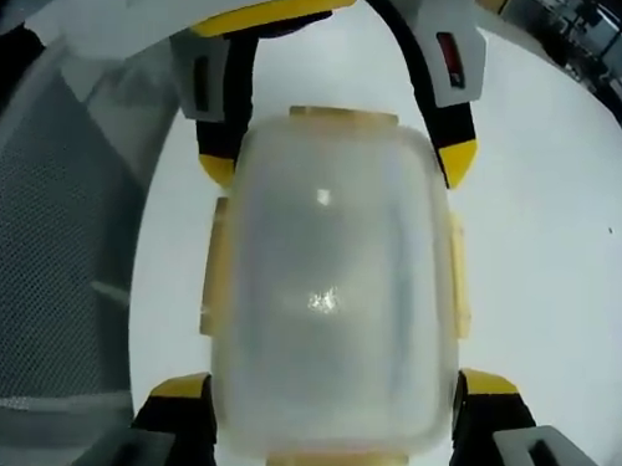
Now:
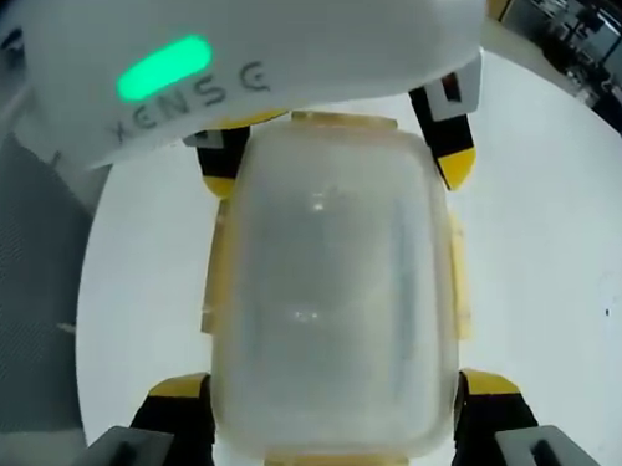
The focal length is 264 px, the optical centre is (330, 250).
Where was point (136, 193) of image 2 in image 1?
hidden
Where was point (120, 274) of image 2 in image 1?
hidden
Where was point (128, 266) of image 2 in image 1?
hidden
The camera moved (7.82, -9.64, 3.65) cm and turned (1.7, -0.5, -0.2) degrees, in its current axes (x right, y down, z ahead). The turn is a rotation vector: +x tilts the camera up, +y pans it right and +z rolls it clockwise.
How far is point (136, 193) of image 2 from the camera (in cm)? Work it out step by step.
In image 1: hidden, so can't triangulate
Estimated depth ≈ 19.6 cm
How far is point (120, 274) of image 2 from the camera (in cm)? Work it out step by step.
In image 1: hidden, so can't triangulate
Estimated depth ≈ 17.3 cm
